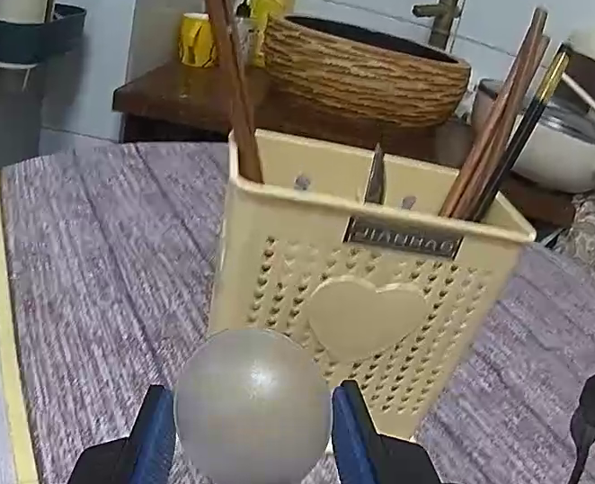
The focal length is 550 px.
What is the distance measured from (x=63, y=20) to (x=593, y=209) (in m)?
0.913

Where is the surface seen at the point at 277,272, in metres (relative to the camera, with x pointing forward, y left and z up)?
(0.233, 0.008, -0.013)

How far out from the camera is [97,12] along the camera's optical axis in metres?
0.845

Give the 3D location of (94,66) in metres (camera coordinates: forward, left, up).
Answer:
(0.890, 0.352, 0.312)

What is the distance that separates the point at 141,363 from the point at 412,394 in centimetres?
16.3

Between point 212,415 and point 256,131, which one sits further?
point 256,131

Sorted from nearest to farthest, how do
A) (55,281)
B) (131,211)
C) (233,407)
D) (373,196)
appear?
(233,407), (373,196), (55,281), (131,211)

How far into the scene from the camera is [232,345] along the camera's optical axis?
0.124 meters

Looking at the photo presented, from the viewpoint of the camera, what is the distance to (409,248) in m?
0.233

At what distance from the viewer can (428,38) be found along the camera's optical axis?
3.705 ft

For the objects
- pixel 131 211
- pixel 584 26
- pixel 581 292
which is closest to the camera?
pixel 131 211

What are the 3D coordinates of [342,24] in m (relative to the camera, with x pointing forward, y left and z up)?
(1.104, -0.101, 0.459)

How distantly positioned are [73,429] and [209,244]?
0.764 ft

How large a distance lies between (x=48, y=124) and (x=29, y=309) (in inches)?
28.48

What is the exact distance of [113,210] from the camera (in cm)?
48.4

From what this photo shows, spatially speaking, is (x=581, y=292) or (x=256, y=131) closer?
(x=256, y=131)

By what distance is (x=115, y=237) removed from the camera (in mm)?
439

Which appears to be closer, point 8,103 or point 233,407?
point 233,407

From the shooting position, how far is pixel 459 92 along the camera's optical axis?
91.3cm

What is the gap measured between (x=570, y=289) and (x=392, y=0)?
2.764ft

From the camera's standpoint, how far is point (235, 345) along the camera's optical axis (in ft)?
0.407

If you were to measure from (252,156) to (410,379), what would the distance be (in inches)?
5.52

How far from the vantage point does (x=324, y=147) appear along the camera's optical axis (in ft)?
0.917
